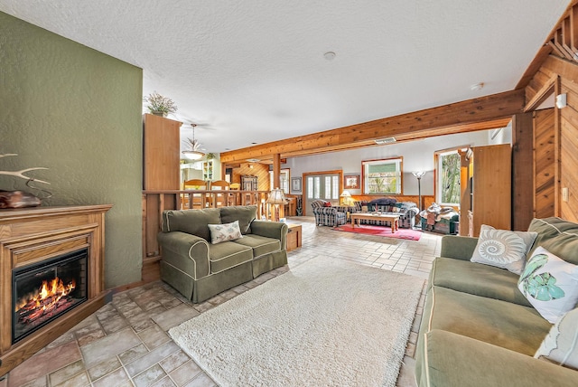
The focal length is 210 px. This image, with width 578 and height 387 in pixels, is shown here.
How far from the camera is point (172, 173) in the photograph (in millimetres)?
3070

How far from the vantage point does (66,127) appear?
6.90 feet

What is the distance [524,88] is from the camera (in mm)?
2990

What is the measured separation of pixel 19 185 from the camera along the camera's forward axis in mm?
1884

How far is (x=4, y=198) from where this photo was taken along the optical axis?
1550mm

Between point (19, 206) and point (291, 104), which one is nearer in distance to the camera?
point (19, 206)

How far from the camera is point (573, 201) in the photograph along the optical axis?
1.98 metres

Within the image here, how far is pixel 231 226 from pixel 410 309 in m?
2.32

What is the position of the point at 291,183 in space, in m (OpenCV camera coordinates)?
(0.11, -0.52, 10.65)

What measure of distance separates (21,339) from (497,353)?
2725 mm

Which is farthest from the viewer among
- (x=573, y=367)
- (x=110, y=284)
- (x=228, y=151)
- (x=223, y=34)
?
(x=228, y=151)

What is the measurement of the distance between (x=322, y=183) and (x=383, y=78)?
7.00 m

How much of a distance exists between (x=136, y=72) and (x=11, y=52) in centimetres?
94

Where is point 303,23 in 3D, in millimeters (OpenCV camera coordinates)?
(129, -1471, 1865)

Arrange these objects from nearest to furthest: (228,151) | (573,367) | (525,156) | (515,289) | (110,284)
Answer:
(573,367) < (515,289) < (110,284) < (525,156) < (228,151)

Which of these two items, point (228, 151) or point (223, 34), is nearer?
point (223, 34)

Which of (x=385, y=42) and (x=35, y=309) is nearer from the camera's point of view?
(x=35, y=309)

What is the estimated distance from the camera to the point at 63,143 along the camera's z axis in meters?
2.09

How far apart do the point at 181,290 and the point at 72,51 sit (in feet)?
8.80

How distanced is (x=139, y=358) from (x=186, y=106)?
11.3ft

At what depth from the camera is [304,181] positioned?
1016 cm

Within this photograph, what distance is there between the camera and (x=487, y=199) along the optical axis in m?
3.29

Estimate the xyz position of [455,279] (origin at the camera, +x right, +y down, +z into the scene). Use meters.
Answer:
(1.28, 0.66, 1.65)
